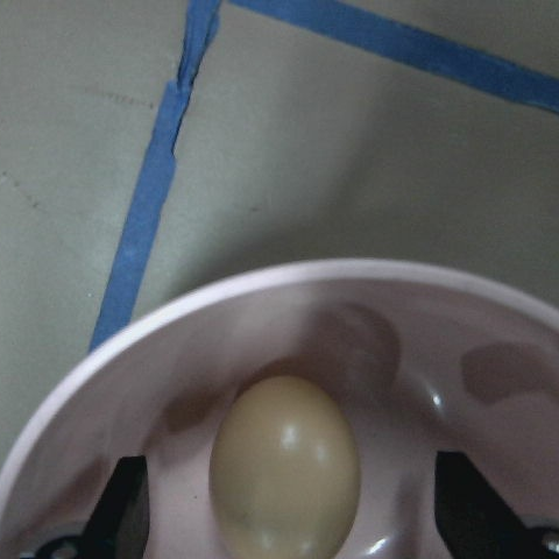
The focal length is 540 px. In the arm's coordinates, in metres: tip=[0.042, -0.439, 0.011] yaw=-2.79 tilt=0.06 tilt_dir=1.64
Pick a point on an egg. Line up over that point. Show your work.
Egg: at (285, 468)
Spot straight below the gripper: (288, 475)
Offset right in the image ≈ -0.002 m
Offset up in the image ≈ 0.011 m
Image right, in the arm's axes = (cos(yaw), sin(yaw)) = (cos(-2.79), sin(-2.79)) = (-0.939, -0.344)
Image up, in the arm's axes = (-sin(yaw), cos(yaw)) = (0.344, -0.939)
Move = offset right × image right + offset up × image up = -0.002 × (-0.939, -0.344) + 0.011 × (0.344, -0.939) = (0.006, -0.010) m
Goal = tip + move = (0.042, -0.439) + (0.006, -0.010) = (0.048, -0.449) m
Distance to move = √(0.006² + (-0.010)²) = 0.012 m
Lined up before moving (within 0.02 m)? 0.012 < 0.02, so yes
